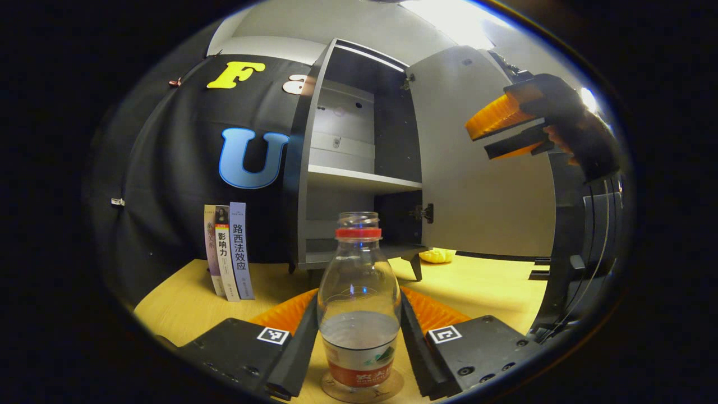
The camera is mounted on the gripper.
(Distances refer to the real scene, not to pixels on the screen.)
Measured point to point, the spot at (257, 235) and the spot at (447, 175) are 76.3 centimetres apart.
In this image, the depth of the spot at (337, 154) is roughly 69.3 centimetres.
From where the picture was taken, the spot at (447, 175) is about 44.7 centimetres away.
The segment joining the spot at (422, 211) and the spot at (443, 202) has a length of 7.9 centimetres.
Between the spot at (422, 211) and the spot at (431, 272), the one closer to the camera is the spot at (422, 211).
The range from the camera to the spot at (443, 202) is 45.9 centimetres.
